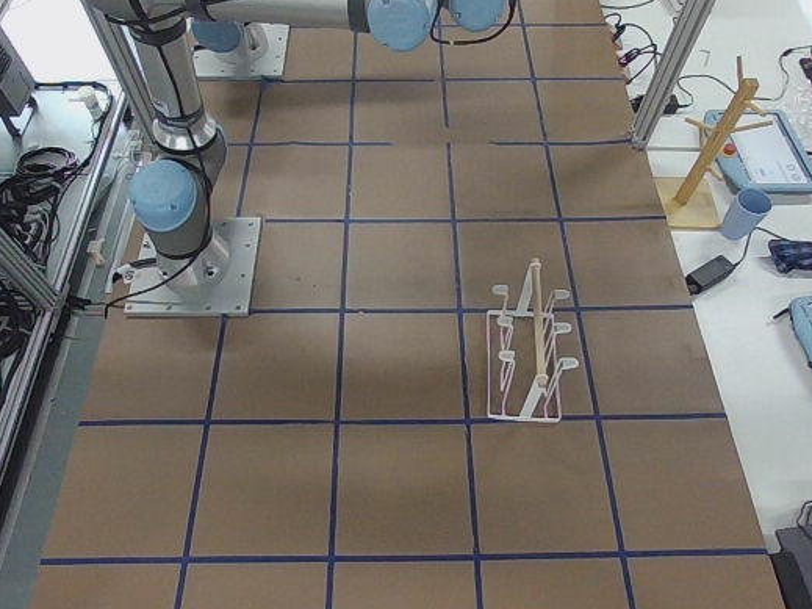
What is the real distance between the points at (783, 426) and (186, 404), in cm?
115.4
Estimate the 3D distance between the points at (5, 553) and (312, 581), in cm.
132.0
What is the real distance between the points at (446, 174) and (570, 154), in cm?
30.9
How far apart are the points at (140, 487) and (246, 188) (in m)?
0.705
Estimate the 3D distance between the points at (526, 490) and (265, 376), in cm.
52.7
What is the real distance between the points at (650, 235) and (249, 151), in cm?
95.4
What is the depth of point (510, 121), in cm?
145.4
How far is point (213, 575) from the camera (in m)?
0.935
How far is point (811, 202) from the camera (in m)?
1.415
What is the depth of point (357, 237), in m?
1.275
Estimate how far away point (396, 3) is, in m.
0.646
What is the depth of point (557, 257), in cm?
124.6
